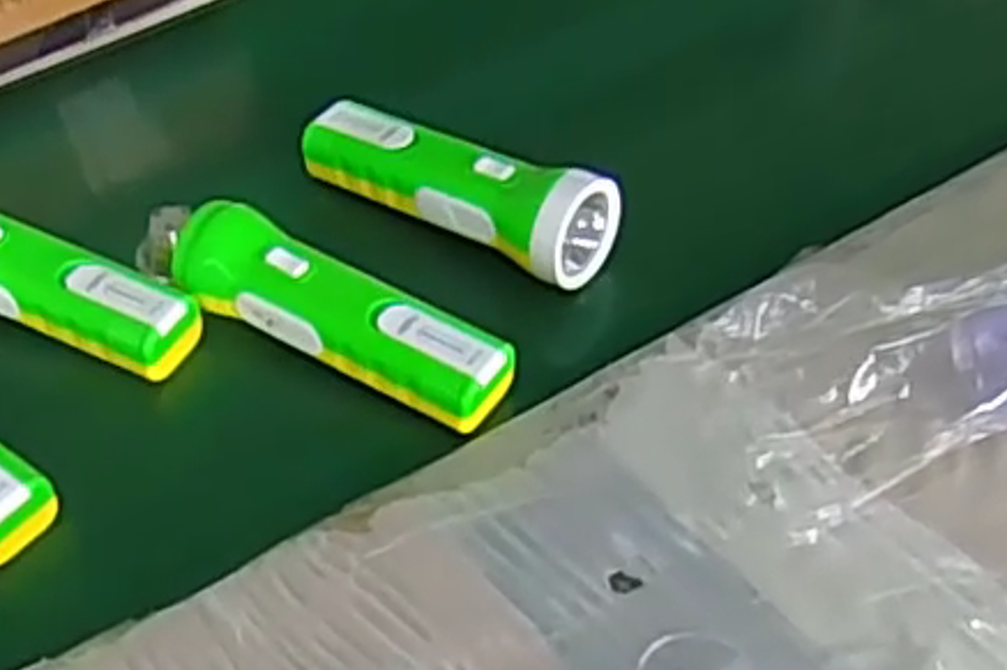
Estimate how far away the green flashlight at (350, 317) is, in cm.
57.1
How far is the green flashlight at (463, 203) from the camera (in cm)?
61.0
